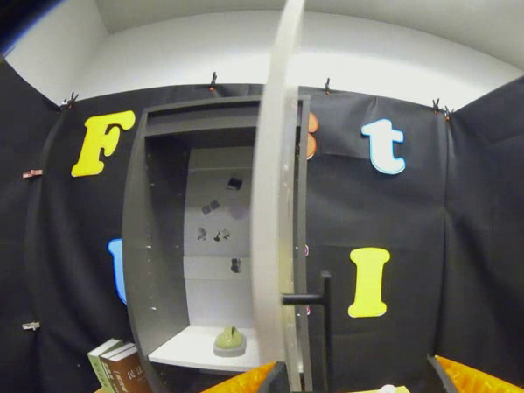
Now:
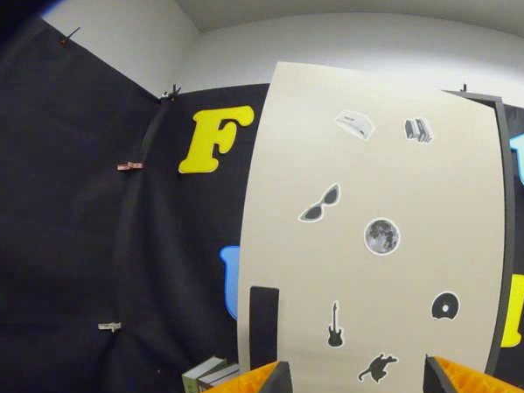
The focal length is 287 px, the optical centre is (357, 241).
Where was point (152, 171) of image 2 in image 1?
[50, 177]
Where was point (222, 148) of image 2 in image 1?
[107, 151]
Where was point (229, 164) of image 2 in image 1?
[112, 165]
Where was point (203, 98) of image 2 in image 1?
[96, 104]
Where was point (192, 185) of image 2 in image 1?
[82, 188]
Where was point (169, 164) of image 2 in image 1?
[64, 169]
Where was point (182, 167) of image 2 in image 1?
[74, 171]
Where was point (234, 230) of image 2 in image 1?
[117, 226]
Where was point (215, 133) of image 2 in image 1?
[102, 137]
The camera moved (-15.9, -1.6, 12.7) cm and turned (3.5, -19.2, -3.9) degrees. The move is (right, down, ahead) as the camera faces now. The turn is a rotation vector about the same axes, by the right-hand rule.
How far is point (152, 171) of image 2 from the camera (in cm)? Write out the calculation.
Match in image 1: (50, 177)
Lens distortion: too large to triangulate
Depth: about 89.5 cm
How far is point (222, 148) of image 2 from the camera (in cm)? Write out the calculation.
Match in image 1: (107, 151)
Lens distortion: too large to triangulate
Depth: about 91.6 cm
